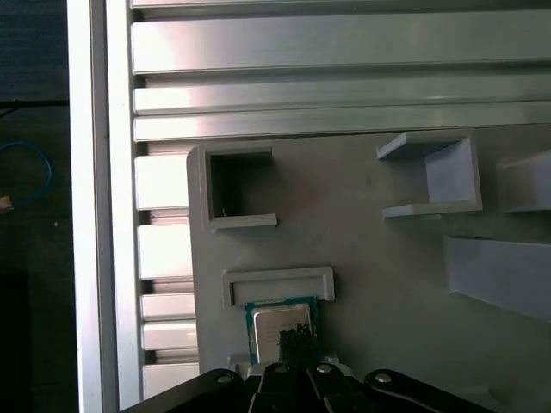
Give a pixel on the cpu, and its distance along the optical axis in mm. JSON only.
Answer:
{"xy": [274, 321], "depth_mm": 174}

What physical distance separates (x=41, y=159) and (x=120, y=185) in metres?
1.084

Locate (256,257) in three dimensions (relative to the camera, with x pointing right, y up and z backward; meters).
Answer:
(-0.010, -0.026, -0.189)

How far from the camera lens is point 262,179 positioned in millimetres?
190

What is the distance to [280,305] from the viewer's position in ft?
0.581

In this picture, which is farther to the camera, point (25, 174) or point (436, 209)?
point (25, 174)

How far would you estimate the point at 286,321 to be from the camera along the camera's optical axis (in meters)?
0.174

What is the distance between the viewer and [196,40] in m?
0.200

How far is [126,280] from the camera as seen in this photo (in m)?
0.194

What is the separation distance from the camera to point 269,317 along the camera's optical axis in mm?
174

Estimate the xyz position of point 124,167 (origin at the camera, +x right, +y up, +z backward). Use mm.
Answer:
(-88, 25, -196)

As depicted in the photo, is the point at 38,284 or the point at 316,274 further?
the point at 38,284

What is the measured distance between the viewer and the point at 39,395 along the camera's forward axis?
102.2cm

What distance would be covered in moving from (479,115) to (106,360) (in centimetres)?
26.2

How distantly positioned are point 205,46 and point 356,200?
12.7 cm

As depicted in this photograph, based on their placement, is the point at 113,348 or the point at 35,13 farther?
the point at 35,13

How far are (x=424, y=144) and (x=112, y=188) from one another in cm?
17.0

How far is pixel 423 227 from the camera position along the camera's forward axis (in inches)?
7.56
